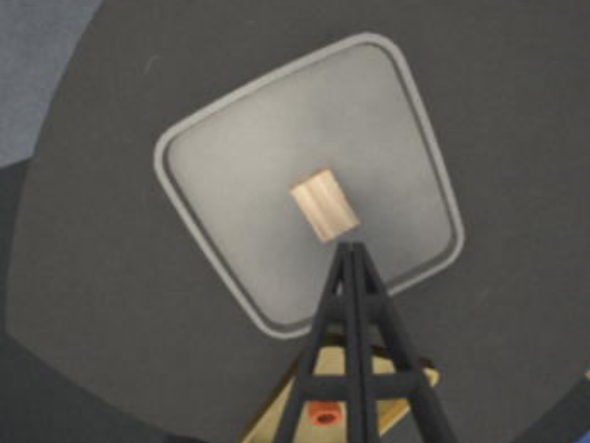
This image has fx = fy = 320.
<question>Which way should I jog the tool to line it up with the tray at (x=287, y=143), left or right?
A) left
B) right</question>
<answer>A</answer>
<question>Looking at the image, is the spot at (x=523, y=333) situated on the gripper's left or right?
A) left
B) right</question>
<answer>B</answer>
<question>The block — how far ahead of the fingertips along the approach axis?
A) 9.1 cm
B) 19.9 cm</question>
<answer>A</answer>
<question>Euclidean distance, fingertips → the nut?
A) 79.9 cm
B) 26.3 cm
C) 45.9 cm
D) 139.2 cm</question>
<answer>B</answer>
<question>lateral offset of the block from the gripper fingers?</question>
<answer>Left 1.0 cm</answer>
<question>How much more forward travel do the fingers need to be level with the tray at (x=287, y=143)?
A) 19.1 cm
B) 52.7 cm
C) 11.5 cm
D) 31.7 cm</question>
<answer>C</answer>
